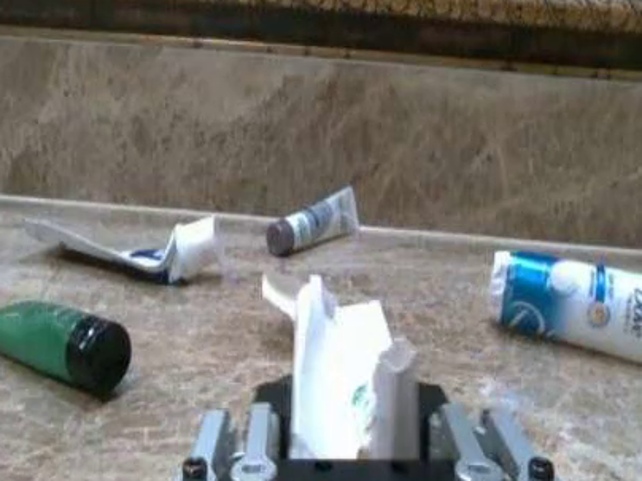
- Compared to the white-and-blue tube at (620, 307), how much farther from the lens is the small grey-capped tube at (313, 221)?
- 156 millimeters.
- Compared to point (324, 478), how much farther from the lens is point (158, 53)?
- 365 millimeters.
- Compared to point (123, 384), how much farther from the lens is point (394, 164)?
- 256 millimeters.
